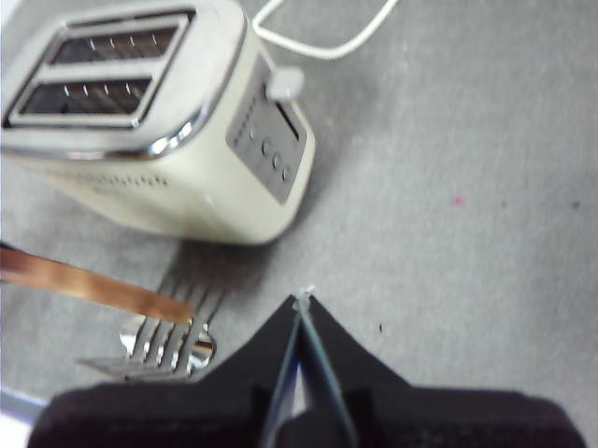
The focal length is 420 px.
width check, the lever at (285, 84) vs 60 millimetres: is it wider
no
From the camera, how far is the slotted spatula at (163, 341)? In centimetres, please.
42.5 centimetres
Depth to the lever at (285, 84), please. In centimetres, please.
32.3 centimetres
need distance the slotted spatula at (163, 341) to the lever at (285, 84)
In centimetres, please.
27.8 centimetres
